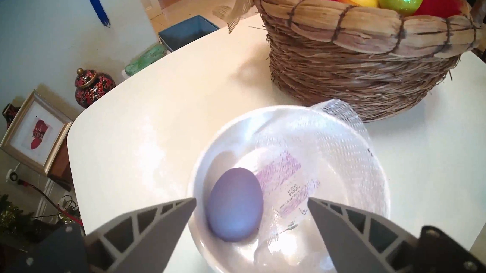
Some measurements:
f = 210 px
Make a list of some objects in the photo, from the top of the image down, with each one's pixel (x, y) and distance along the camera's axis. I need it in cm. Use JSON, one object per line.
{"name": "blue bin", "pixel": [178, 35], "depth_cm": 136.9}
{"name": "red black jar", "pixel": [91, 85], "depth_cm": 89.9}
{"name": "clear plastic wrapper", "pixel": [295, 159], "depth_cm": 17.7}
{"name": "purple egg", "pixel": [234, 207], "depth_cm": 13.9}

